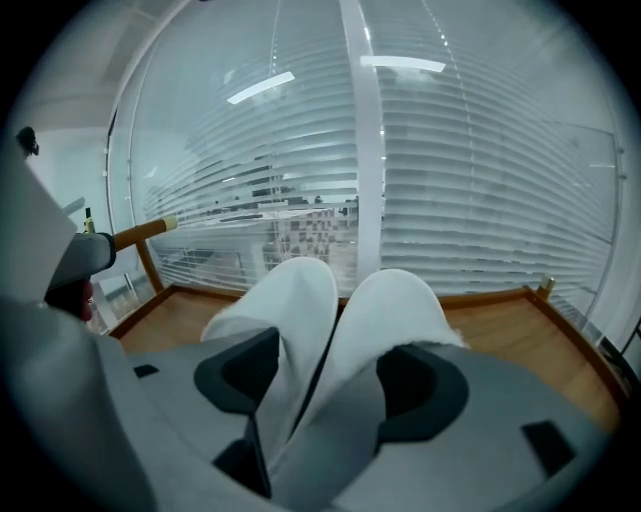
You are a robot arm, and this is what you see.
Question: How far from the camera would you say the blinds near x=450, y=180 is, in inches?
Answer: The depth is 6.9 in.

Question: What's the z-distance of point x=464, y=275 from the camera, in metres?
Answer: 0.211 m or so.

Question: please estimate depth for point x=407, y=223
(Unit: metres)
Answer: It's about 0.214 m away.

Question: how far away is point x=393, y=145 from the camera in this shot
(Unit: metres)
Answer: 0.181 m, roughly.

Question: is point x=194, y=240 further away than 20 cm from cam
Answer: Yes

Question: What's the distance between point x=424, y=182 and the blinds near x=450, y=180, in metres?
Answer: It's about 0.044 m.

